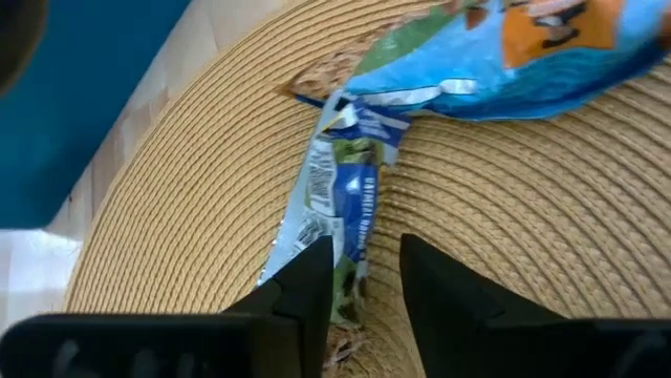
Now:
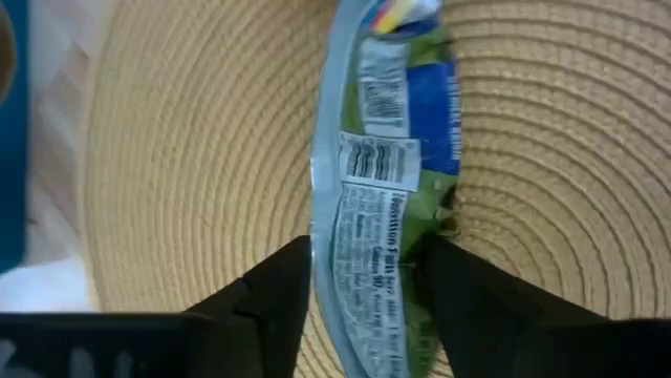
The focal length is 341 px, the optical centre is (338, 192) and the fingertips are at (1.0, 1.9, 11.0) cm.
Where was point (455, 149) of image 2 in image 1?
[361, 239]
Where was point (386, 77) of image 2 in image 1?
[322, 165]
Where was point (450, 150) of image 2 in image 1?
[357, 239]
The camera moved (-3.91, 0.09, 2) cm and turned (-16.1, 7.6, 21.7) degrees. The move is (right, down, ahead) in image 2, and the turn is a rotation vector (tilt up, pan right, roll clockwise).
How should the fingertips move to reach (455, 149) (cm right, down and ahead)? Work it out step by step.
Same point in image 1: (361, 239)
Lens distortion: small
With the camera's turn undone = (361, 239) rotated by (16.1, -7.6, -21.7) degrees = (314, 141)
Shift in x = 314 - 455 = -141 px
Pixels from centre = 314 - 338 = -24 px
Depth = (focal length * move right - pixels from centre * move ahead) / shift = (341 * (-3.91) - (-24) * 2) / (-141) = (-1333.31 - (-48)) / (-141) = -1285.31 / (-141) = 9.1 cm
Right of the camera = (x - centre x) * depth / focal length = (455 - 338) * 9.1 / 341 = 3.1 cm
Down from the camera = (y - centre y) * depth / focal length = (149 - 192) * 9.1 / 341 = -1.1 cm
Offset = (right, down, depth) - fingertips = (3.1, -1.1, 9.1) - (1.0, 1.9, 11.0) = (2.1, -3.0, -1.9) cm
If I closed now, would that point be between the fingertips? no
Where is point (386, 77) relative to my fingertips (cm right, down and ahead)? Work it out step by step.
Same point in image 1: (322, 165)
Lens distortion: small
With the camera's turn undone = (322, 165) rotated by (16.1, -7.6, -21.7) degrees = (246, 82)
Shift in x = 246 - 386 = -140 px
Pixels from centre = 246 - 338 = -92 px
Depth = (focal length * move right - pixels from centre * move ahead) / shift = (341 * (-3.91) - (-92) * 2) / (-140) = (-1333.31 - (-184)) / (-140) = -1149.31 / (-140) = 8.2 cm
Right of the camera = (x - centre x) * depth / focal length = (386 - 338) * 8.2 / 341 = 1.2 cm
Down from the camera = (y - centre y) * depth / focal length = (77 - 192) * 8.2 / 341 = -2.8 cm
Offset = (right, down, depth) - fingertips = (1.2, -2.8, 8.2) - (1.0, 1.9, 11.0) = (0.2, -4.7, -2.8) cm
If I closed now, would that point be between the fingertips? no
